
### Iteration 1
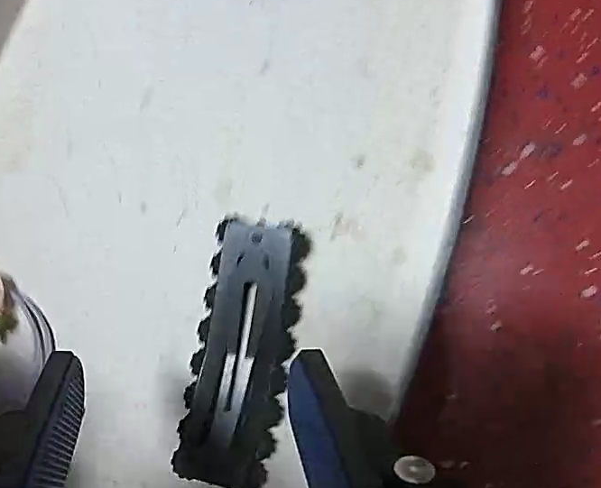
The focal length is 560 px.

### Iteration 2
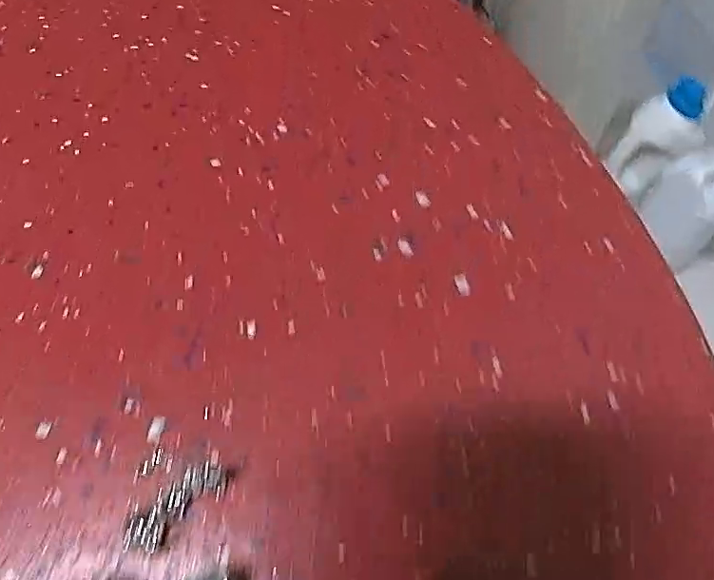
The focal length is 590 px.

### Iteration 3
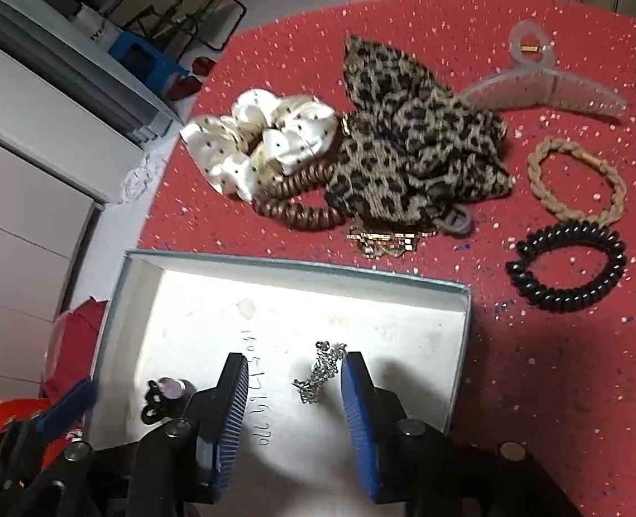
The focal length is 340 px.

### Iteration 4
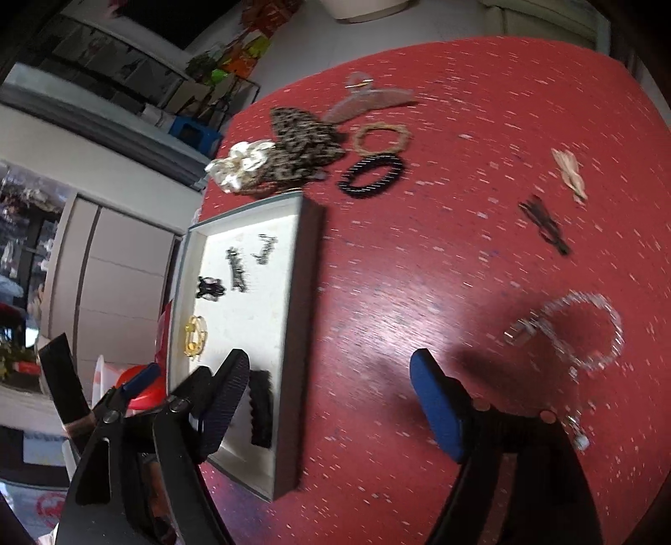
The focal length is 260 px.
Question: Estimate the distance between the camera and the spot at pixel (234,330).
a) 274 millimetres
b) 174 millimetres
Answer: a) 274 millimetres

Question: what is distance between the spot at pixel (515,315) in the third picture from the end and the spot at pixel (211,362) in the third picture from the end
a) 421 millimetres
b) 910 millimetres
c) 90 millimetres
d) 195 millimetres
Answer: c) 90 millimetres

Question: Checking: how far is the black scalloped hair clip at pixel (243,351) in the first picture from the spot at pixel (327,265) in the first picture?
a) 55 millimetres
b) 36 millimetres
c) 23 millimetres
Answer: b) 36 millimetres

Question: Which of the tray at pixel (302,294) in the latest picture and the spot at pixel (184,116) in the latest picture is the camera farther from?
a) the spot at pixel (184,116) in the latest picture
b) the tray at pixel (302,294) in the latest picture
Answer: a) the spot at pixel (184,116) in the latest picture

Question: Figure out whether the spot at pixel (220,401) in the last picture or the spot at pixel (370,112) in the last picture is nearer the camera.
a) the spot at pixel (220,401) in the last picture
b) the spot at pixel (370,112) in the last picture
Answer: a) the spot at pixel (220,401) in the last picture

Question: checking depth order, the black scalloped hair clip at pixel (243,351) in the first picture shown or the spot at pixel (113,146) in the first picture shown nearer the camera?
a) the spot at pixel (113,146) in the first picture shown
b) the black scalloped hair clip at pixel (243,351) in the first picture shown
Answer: b) the black scalloped hair clip at pixel (243,351) in the first picture shown

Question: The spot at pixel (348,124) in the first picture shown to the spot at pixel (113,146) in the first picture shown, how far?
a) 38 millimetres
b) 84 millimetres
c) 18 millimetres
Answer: b) 84 millimetres

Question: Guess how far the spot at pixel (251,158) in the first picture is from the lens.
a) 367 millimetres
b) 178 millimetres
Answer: b) 178 millimetres

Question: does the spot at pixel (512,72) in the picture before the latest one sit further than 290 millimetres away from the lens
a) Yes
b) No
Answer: b) No

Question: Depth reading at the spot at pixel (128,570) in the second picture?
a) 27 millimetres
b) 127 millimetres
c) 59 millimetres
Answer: b) 127 millimetres

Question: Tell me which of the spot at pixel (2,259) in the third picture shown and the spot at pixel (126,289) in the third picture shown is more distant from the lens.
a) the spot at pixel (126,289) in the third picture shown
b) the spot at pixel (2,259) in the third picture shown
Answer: b) the spot at pixel (2,259) in the third picture shown

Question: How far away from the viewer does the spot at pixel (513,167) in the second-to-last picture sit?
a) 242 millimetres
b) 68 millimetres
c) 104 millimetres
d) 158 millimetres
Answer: d) 158 millimetres

